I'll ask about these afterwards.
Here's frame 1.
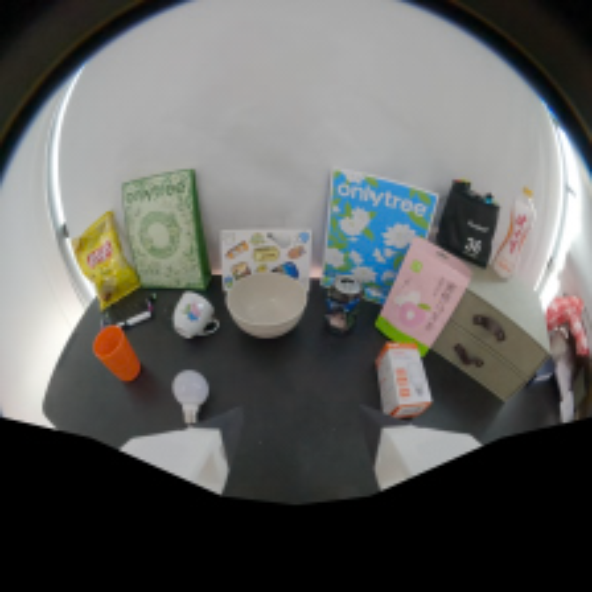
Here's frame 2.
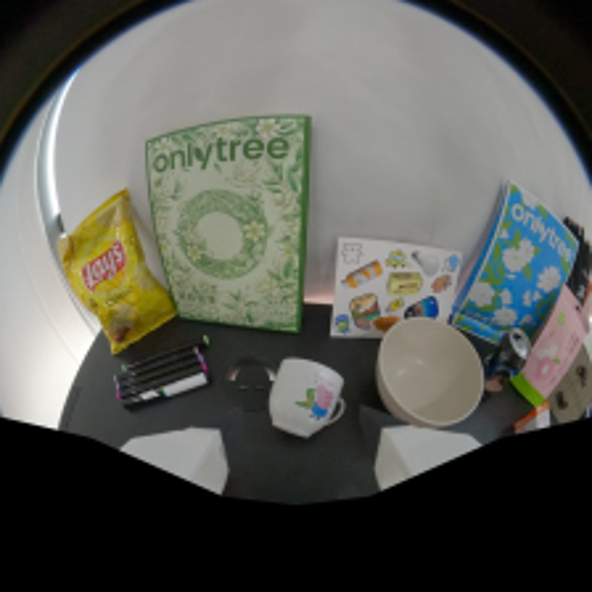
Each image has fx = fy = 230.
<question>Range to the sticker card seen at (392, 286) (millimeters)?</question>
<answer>311mm</answer>
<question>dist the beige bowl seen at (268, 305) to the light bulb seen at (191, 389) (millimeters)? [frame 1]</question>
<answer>245mm</answer>
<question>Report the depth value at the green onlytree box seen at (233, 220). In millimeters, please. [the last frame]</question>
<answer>253mm</answer>
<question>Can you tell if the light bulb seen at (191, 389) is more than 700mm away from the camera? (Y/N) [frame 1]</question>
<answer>N</answer>
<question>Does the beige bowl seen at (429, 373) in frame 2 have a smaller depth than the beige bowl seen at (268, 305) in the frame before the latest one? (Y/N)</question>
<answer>Y</answer>
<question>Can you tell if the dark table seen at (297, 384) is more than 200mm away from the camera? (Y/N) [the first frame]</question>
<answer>Y</answer>
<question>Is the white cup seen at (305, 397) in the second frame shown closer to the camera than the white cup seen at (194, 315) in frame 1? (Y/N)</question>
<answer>Y</answer>
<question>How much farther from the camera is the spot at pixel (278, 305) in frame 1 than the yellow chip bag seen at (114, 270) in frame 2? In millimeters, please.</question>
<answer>227mm</answer>
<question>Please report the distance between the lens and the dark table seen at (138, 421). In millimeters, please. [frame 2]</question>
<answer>223mm</answer>
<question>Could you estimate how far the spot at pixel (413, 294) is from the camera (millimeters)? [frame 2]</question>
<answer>314mm</answer>
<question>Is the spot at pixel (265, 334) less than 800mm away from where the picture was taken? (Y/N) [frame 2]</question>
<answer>Y</answer>
